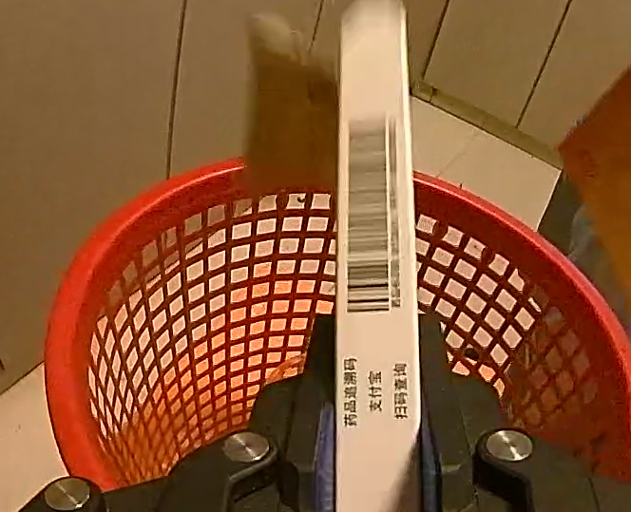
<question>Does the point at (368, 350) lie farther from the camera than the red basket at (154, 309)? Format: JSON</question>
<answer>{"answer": false}</answer>
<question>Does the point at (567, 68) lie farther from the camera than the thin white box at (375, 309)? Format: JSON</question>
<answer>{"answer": true}</answer>
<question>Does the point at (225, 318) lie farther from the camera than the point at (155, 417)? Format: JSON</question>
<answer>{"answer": true}</answer>
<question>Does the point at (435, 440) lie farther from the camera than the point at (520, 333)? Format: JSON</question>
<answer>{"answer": false}</answer>
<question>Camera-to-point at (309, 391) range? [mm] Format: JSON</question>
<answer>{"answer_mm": 96}</answer>
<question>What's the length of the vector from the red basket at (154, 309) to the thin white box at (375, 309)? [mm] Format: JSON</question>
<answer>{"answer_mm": 163}</answer>
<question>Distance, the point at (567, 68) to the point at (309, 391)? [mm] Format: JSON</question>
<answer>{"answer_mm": 1727}</answer>
